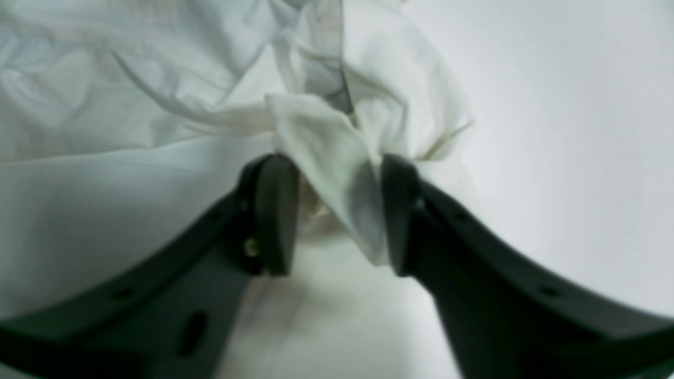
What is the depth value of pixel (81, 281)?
15.6 cm
